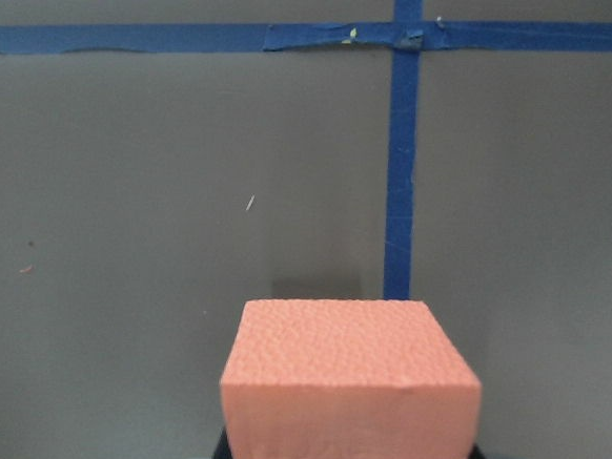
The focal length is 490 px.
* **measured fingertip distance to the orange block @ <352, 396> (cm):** 5
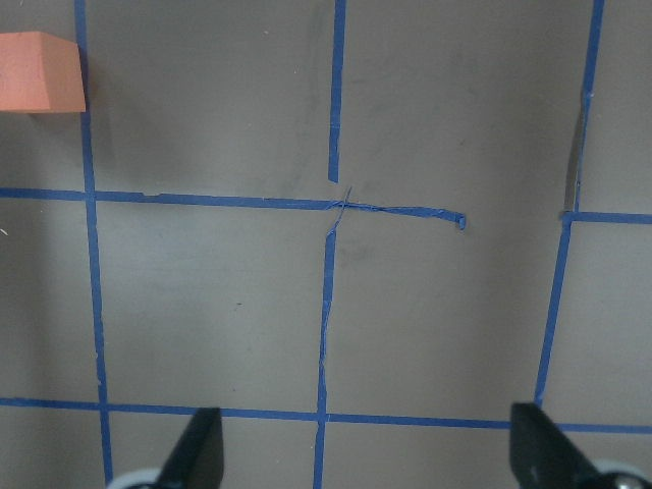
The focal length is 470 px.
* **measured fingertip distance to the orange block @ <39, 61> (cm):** 40
